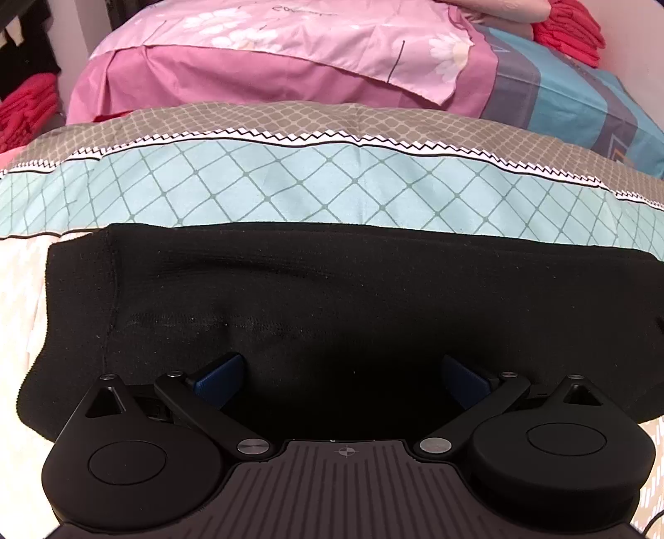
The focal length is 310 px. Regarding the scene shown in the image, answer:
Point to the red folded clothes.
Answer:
[569,29]

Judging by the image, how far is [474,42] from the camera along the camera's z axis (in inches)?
20.60

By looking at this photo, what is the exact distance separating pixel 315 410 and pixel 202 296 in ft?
0.259

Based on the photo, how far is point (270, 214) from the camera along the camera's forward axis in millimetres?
186

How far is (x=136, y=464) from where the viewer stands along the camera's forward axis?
1.79 inches

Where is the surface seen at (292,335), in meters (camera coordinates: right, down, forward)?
(-0.025, 0.026, 0.143)

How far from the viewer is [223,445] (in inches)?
2.42

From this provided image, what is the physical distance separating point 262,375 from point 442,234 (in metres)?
0.130

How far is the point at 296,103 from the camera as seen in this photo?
9.81 inches

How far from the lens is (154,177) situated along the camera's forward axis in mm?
186

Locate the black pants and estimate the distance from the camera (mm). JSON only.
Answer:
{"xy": [332, 299], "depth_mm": 151}

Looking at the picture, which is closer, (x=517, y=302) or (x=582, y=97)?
(x=517, y=302)

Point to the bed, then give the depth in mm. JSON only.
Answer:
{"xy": [315, 182], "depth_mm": 201}

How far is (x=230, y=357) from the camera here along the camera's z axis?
0.125m

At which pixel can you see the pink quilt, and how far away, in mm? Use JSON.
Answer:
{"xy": [290, 62], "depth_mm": 527}

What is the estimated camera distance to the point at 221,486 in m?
0.047

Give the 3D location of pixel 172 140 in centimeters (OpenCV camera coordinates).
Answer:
(-14.2, -11.4, 20.6)

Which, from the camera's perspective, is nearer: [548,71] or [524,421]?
[524,421]

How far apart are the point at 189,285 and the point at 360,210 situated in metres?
0.112

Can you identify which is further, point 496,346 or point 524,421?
point 496,346

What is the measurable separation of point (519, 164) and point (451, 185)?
86mm
